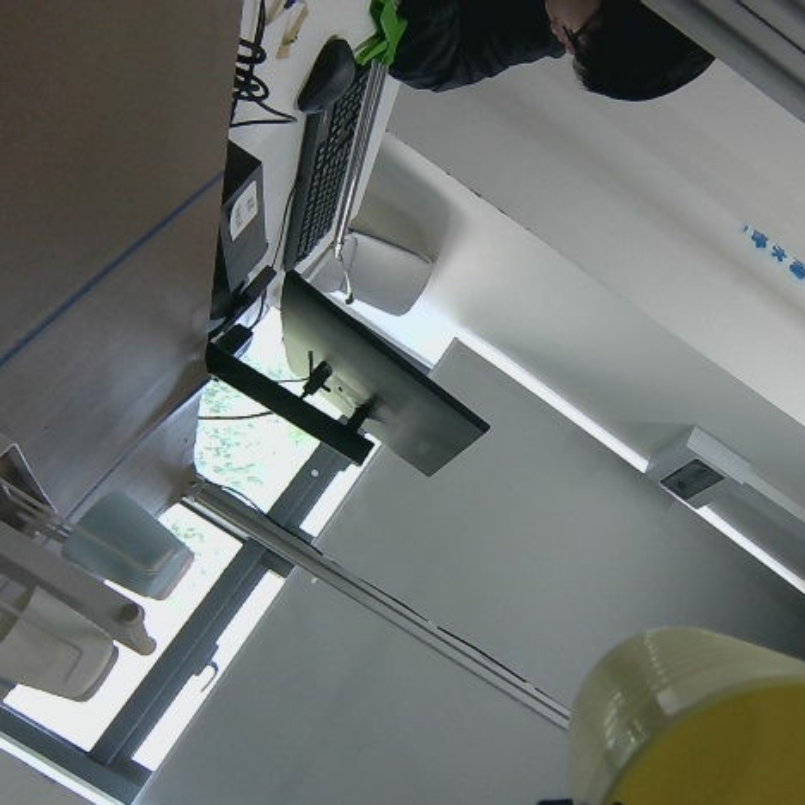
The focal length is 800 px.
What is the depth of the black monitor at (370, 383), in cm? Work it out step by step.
True span ~ 31.2 cm
Endpoints: (281, 313), (458, 452)
Span in pixels = sqrt((458 - 281)**2 + (452 - 313)**2) = 225 px
Distance = focal length * true span / span in pixels = 800 * 31.2 / 225 = 110.9 cm
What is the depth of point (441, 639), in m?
1.389
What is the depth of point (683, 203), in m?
2.435
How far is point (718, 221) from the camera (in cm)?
243.8
